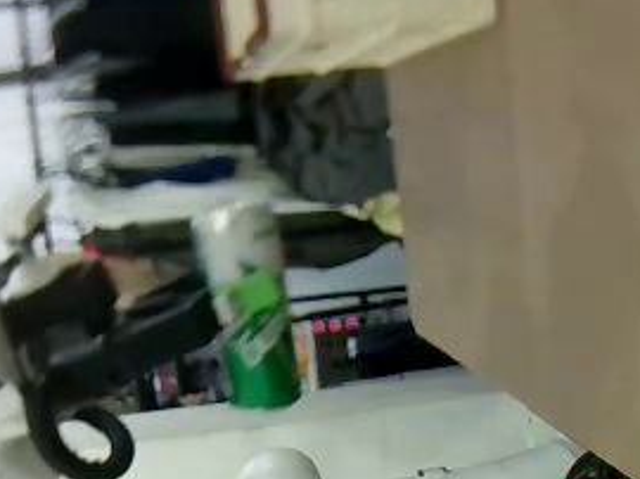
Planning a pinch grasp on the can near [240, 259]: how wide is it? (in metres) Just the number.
0.044
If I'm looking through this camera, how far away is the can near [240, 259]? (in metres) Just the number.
0.529
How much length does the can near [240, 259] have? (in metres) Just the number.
0.132
